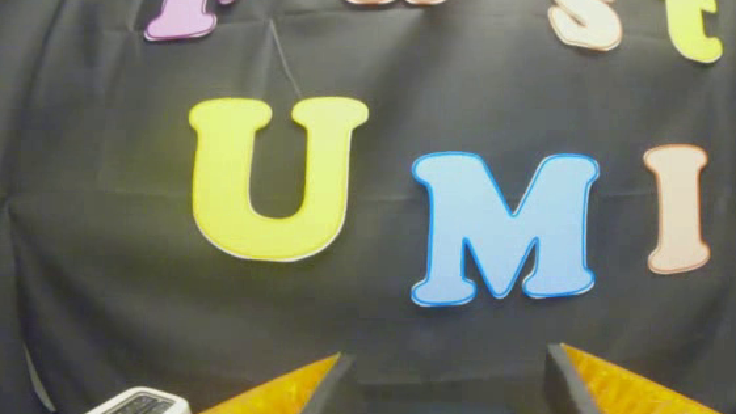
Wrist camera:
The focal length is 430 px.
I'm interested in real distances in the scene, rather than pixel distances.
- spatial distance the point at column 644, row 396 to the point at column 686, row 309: 927 mm
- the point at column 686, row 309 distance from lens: 731 mm
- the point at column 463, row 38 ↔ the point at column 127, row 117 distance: 729 mm
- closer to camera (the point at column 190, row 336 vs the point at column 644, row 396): the point at column 644, row 396
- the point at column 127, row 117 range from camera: 780 mm
